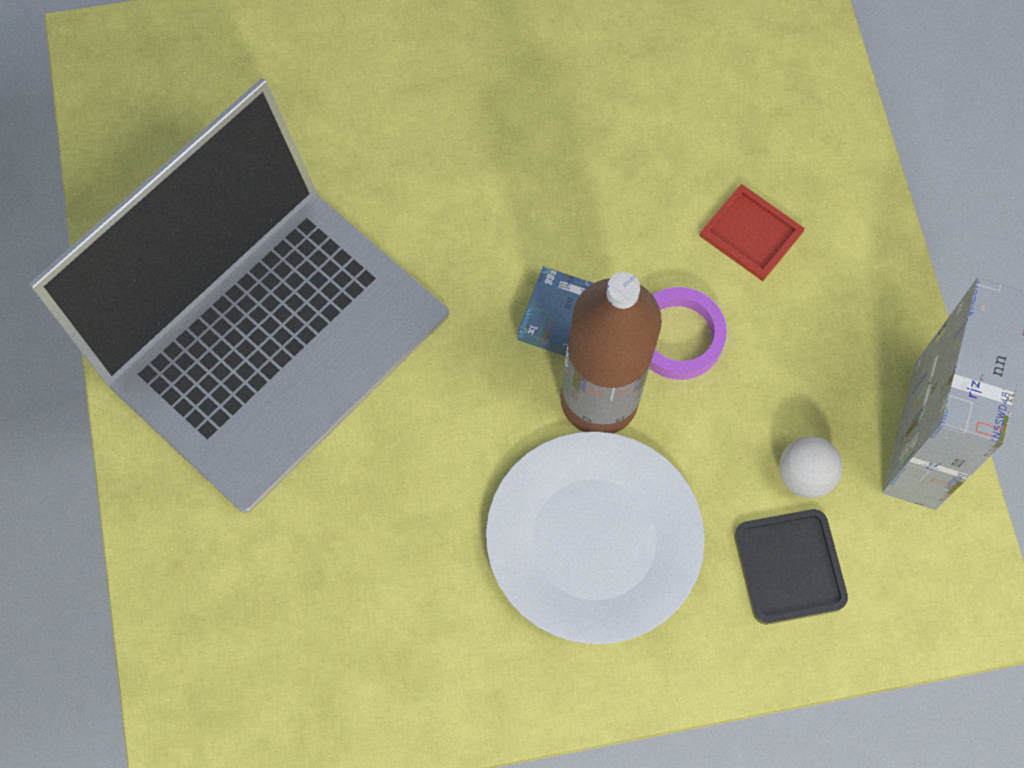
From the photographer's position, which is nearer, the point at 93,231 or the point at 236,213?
the point at 93,231

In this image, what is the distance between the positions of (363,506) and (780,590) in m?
0.457

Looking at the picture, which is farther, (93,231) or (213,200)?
(213,200)

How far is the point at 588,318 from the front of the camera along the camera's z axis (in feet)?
5.061

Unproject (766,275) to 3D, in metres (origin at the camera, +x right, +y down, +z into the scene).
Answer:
(0.290, -0.124, 1.831)

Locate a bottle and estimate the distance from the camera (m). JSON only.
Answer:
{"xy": [609, 353], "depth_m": 1.549}

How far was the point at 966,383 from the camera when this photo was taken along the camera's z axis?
1546 millimetres

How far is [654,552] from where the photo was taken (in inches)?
67.89

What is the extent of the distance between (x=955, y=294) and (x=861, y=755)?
83.4 cm

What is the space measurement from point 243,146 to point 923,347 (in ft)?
2.589

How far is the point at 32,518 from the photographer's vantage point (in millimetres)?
2666

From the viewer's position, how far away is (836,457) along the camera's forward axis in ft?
5.608

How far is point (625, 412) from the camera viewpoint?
5.635 ft

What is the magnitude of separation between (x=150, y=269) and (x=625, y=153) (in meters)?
0.570

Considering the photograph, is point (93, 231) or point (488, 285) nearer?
point (93, 231)

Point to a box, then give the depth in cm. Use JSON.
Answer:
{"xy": [959, 396], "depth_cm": 154.1}

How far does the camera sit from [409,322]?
1.801 m

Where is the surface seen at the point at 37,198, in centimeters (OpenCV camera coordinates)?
(-84.8, -33.1, 286.7)

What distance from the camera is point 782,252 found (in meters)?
1.841
